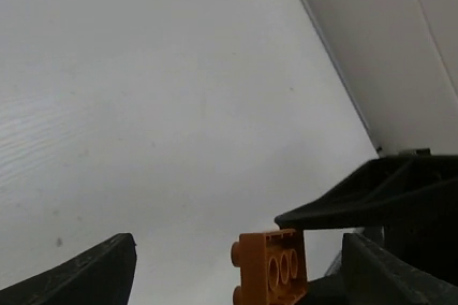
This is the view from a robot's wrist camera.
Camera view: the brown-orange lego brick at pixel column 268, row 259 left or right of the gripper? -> I'm going with right.
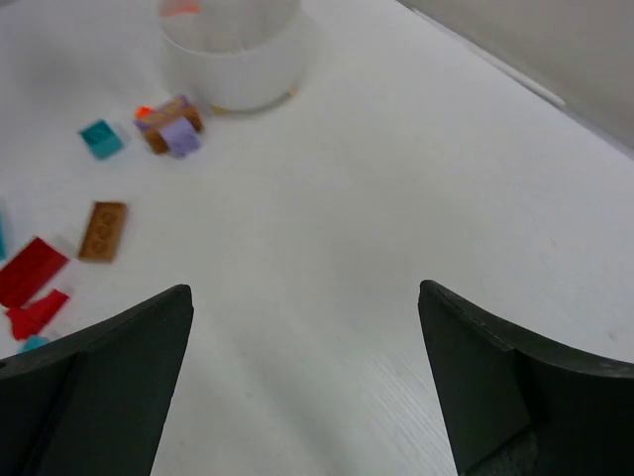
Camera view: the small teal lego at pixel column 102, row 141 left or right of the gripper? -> I'm going with left.
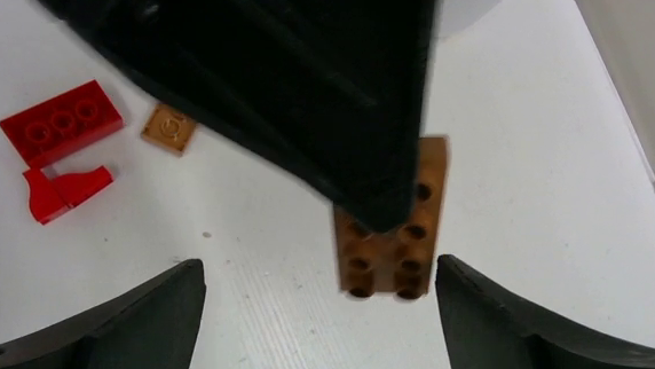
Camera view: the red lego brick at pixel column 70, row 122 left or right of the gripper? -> I'm going with left.
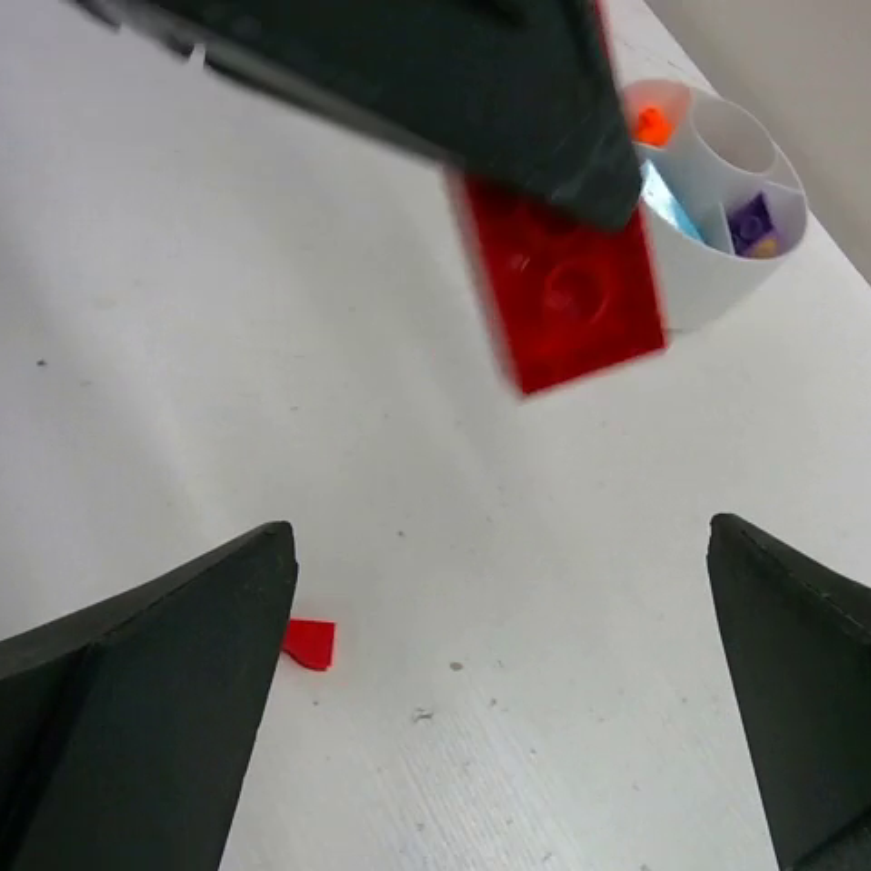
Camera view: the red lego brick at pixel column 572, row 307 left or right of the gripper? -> I'm going with right.
